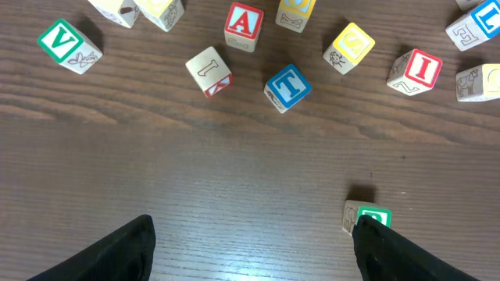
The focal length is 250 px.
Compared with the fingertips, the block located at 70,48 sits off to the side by 15.6 cm to the left.
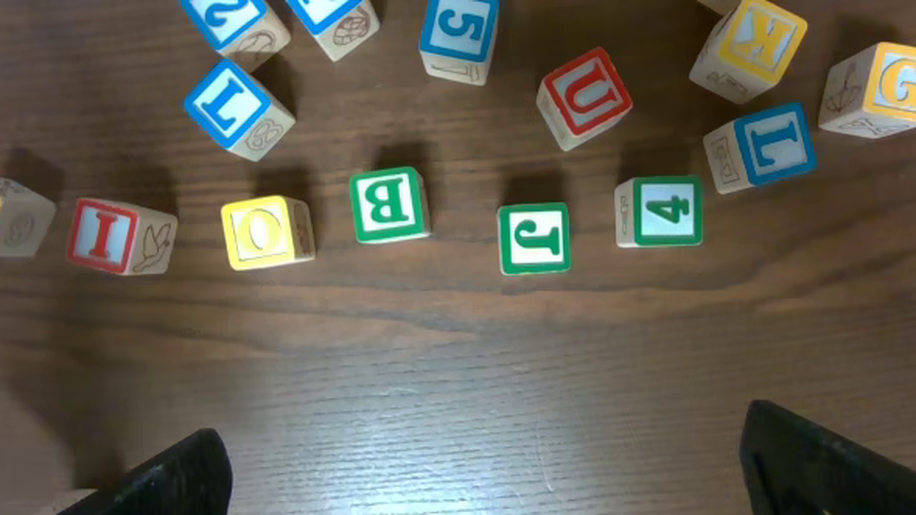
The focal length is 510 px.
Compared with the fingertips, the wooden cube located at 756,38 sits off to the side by 12.2 cm to the right.
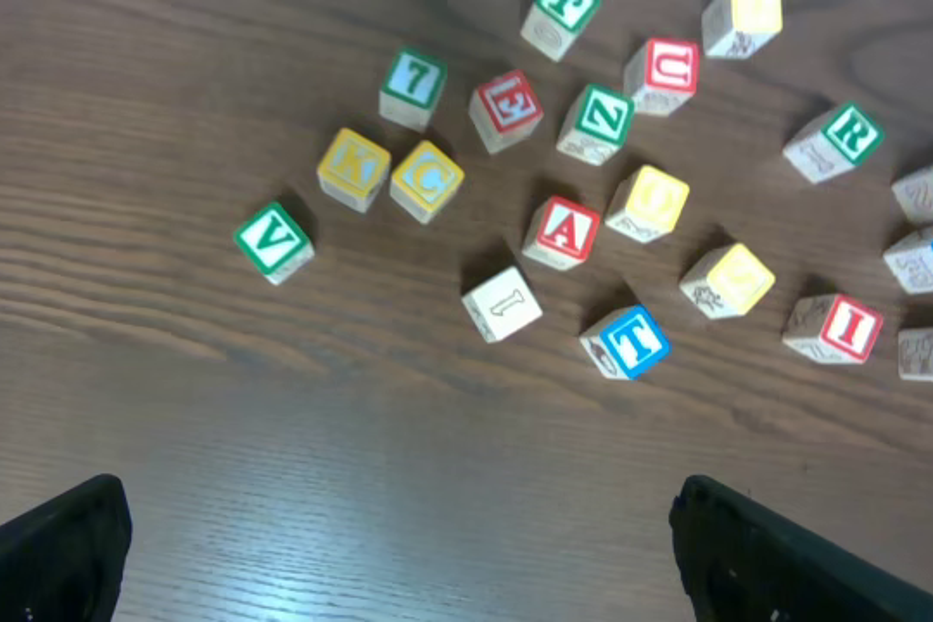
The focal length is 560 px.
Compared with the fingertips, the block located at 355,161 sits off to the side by 2.2 cm to the left.
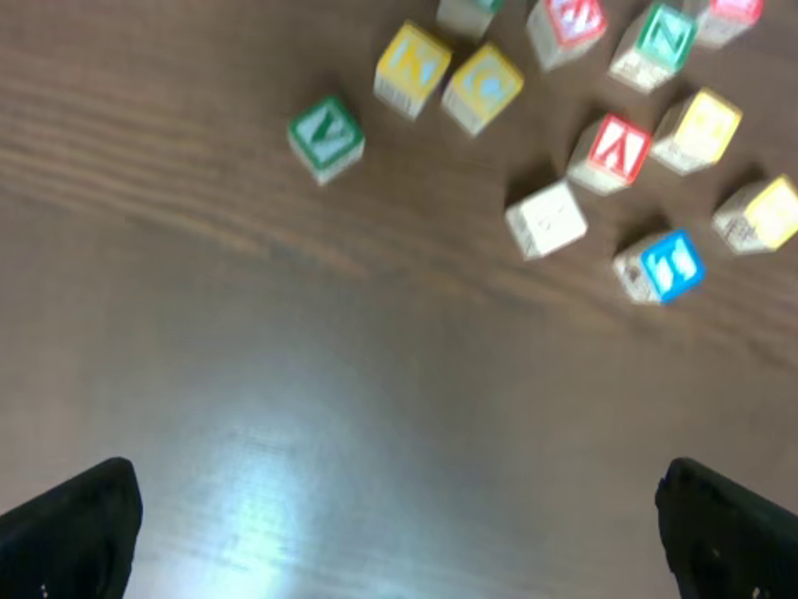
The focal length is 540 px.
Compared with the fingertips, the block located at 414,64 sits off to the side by 1.0 cm to the right.
